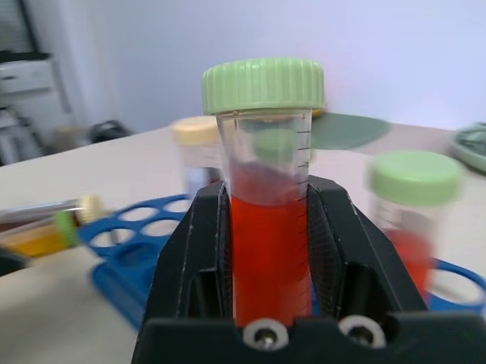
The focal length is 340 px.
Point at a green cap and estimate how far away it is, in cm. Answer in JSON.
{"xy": [412, 178], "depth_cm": 11.7}
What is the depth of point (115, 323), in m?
0.222
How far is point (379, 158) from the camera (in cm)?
13.5
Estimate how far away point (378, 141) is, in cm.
51.8
